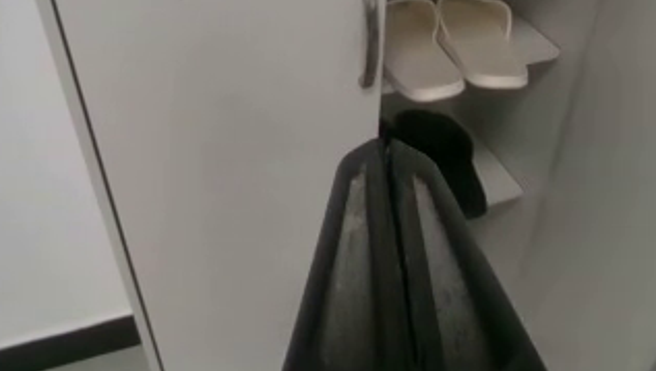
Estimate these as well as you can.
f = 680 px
the point at (462,177)/the point at (164,291) farther from lens ... The point at (462,177)
the point at (267,133)/the point at (570,88) farther from lens ... The point at (570,88)
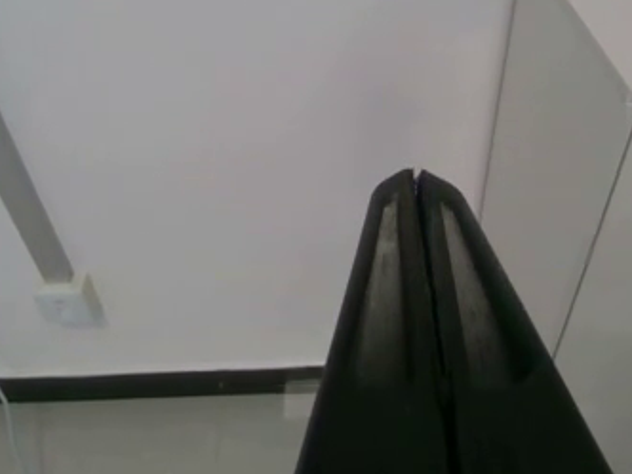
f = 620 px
the point at (436,157)/the point at (254,396) farther from lens ... The point at (254,396)
the point at (339,6)/the point at (316,290) farther from lens ... The point at (316,290)
